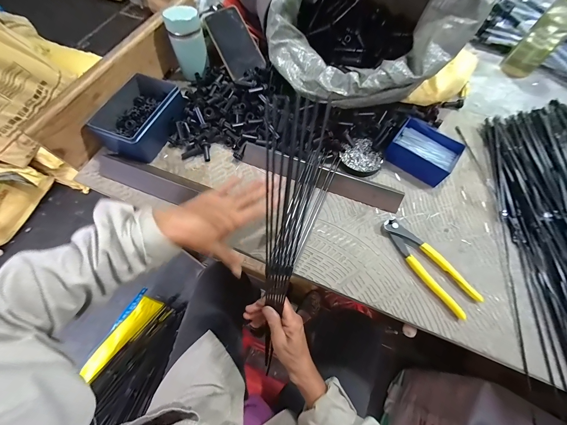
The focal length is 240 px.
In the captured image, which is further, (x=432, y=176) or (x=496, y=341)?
(x=432, y=176)

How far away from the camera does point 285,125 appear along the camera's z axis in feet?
1.44

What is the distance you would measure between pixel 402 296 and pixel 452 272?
0.08 m

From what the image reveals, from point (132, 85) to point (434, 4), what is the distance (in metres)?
0.53

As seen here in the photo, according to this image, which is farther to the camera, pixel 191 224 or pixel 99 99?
pixel 99 99

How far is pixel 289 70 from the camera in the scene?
42.5cm

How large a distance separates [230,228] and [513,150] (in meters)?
0.55

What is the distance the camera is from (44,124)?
0.36 m

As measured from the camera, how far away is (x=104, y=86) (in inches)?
16.45

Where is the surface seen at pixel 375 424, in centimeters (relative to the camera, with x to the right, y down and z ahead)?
(12.6, 29.1, 33.1)

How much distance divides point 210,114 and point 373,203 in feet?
1.11

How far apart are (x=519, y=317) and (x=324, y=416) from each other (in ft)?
1.01

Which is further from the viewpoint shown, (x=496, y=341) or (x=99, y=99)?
(x=99, y=99)

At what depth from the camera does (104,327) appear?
1120mm

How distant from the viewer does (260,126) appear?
17.54 inches

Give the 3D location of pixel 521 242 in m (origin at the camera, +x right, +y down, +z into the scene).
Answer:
(0.388, 0.049, 0.394)

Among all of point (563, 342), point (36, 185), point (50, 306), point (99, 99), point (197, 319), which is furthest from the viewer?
point (36, 185)

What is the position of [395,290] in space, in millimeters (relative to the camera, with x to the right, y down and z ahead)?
(165, 114, 355)

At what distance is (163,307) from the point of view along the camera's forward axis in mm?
1081

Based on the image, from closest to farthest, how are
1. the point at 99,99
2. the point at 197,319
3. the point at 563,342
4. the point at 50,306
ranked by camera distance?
1. the point at 50,306
2. the point at 563,342
3. the point at 99,99
4. the point at 197,319

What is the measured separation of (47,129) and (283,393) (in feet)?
2.09

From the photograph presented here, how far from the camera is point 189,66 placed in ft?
1.72

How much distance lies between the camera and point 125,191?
0.42m
